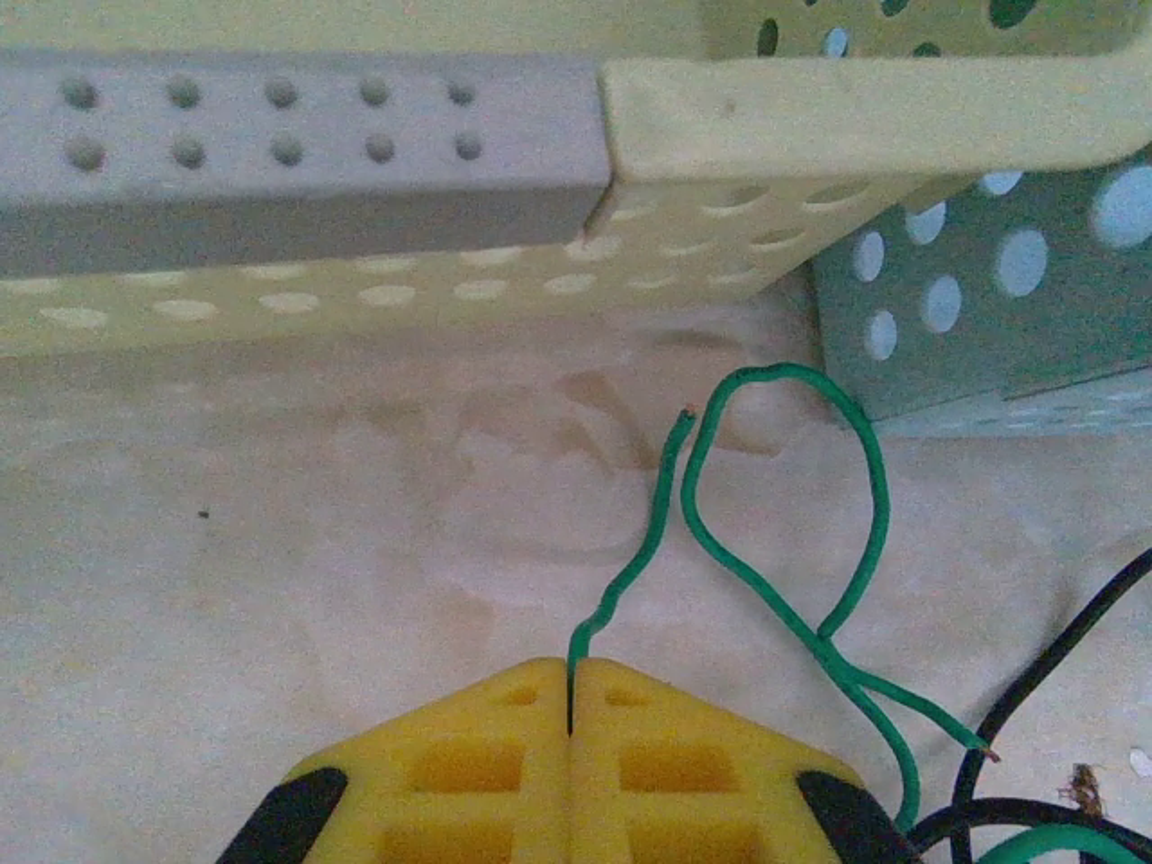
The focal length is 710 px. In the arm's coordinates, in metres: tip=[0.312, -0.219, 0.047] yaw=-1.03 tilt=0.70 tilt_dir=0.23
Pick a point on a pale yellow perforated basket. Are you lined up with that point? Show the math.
Pale yellow perforated basket: pixel (749, 161)
Going straight down, the gripper lands at: (522, 668)
Offset right in the image ≈ 0.002 m
Offset up in the image ≈ 0.048 m
Image right, in the arm's axes = (cos(yaw), sin(yaw)) = (cos(-1.03), sin(-1.03)) = (0.515, -0.857)
Image up, in the arm's axes = (-sin(yaw), cos(yaw)) = (0.857, 0.515)
Move = offset right × image right + offset up × image up = 0.002 × (0.515, -0.857) + 0.048 × (0.857, 0.515) = (0.042, 0.023) m
Target = tip + move = (0.312, -0.219) + (0.042, 0.023) = (0.354, -0.196) m
Distance to move = √(0.042² + 0.023²) = 0.048 m
Lined up (within 0.02 m)? 0.048 ≥ 0.02, so no
